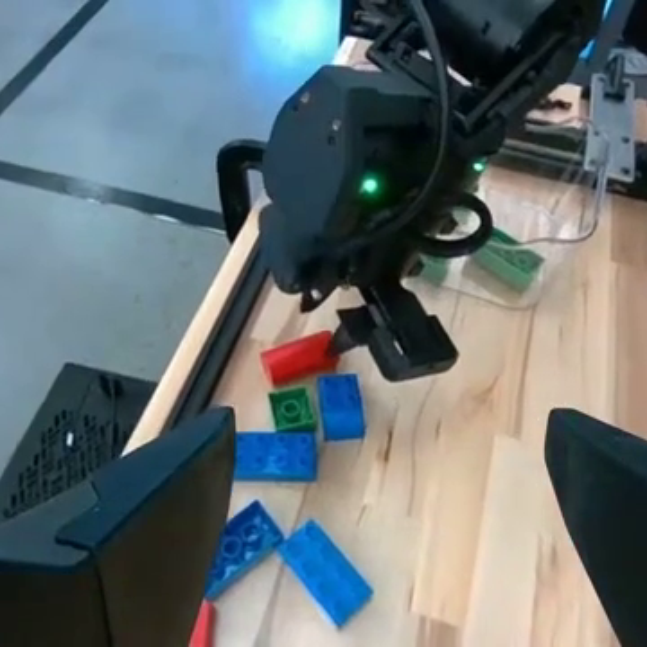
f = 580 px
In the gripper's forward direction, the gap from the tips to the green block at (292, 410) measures 31 cm.
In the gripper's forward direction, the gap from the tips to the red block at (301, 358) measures 34 cm.
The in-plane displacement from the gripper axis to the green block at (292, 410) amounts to 5 cm left and 16 cm down.
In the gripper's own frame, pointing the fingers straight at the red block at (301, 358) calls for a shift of 4 cm left and 13 cm down.
